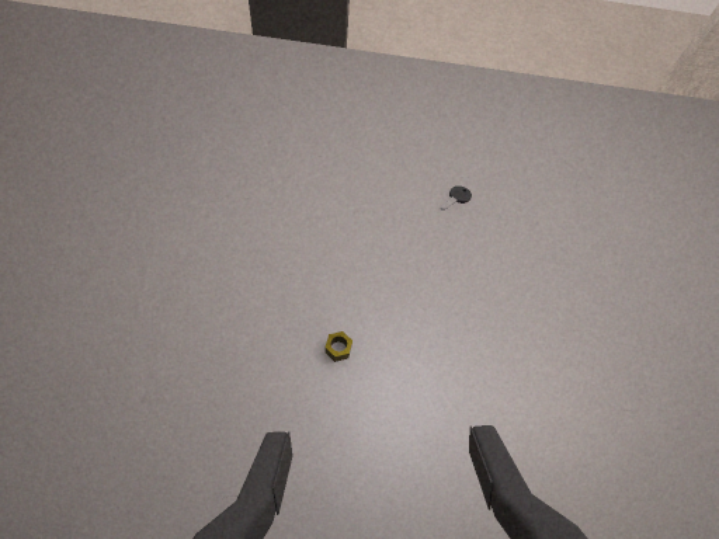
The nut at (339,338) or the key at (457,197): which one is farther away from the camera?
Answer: the key
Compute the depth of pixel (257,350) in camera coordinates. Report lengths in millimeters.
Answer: ~295 millimeters
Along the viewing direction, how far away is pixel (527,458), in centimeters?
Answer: ~26.5 centimeters
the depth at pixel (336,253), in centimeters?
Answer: ~35.9 centimeters
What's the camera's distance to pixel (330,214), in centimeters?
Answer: ~38.9 centimeters
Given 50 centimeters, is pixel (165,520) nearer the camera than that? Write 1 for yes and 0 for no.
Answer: 1
